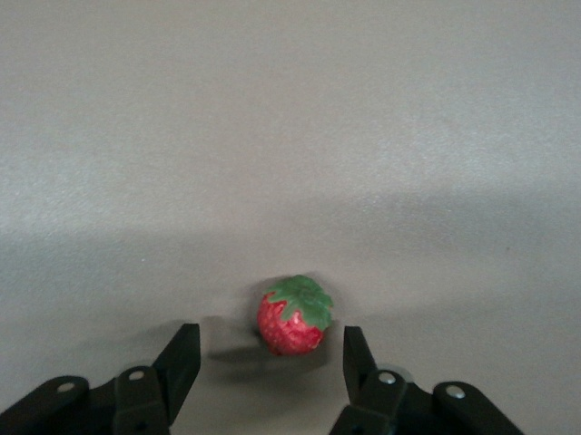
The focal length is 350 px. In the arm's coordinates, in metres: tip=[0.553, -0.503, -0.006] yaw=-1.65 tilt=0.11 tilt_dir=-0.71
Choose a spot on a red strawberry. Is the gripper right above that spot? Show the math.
Red strawberry: at (293, 317)
Spot straight below the gripper: (271, 354)
Offset right in the picture ≈ 0.010 m
Offset up in the picture ≈ 0.024 m
Picture right, in the arm's axes = (cos(yaw), sin(yaw)) = (cos(-1.65), sin(-1.65)) = (-0.079, -0.997)
Picture up, in the arm's axes = (-sin(yaw), cos(yaw)) = (0.997, -0.079)
Move = offset right · picture right + offset up · picture up = 0.010 · (-0.079, -0.997) + 0.024 · (0.997, -0.079) = (0.023, -0.012) m
Target = tip + move = (0.553, -0.503) + (0.023, -0.012) = (0.576, -0.515) m
Length of the move = √(0.023² + (-0.012)²) = 0.026 m
Lined up (within 0.02 m)? 0.026 ≥ 0.02, so no
